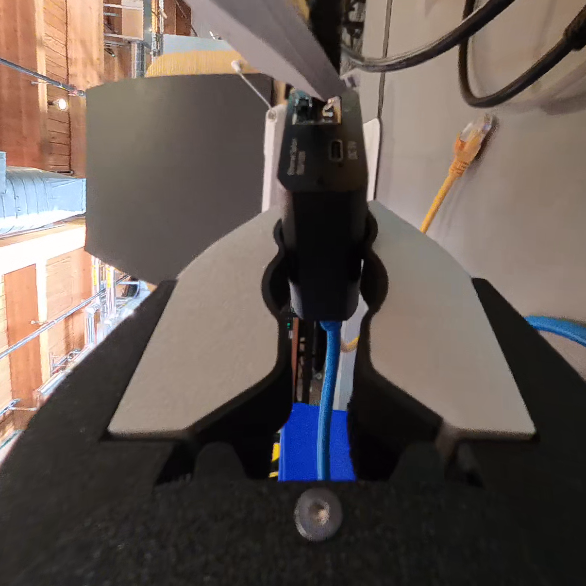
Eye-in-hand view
Q: Please tell me the depth of the spot at (x=94, y=468) as seen from the camera.
A) 64 millimetres
B) 103 millimetres
A: A)
Q: The spot at (x=329, y=32) closer than 57 millimetres to the lens?
A) No
B) Yes
A: A)
Q: How much distance separates the camera from the spot at (x=401, y=320)?
A) 21 millimetres
B) 41 millimetres
C) 82 millimetres
A: C)
Q: Okay, how far behind the spot at (x=469, y=256) does the spot at (x=6, y=122) sit?
A) 3462 millimetres
B) 7279 millimetres
C) 5020 millimetres
D) 2388 millimetres
A: A)
Q: What distance is the spot at (x=30, y=260) from the camera at?
A) 5200 millimetres
B) 3543 millimetres
A: B)
Q: What's the distance to the spot at (x=100, y=548) from the camera position?
A) 53 millimetres
B) 25 millimetres
C) 12 millimetres
D) 112 millimetres
A: A)
Q: what's the real distance the spot at (x=329, y=32) to the spot at (x=94, y=468)
A) 95 millimetres
B) 55 millimetres
C) 32 millimetres
A: A)
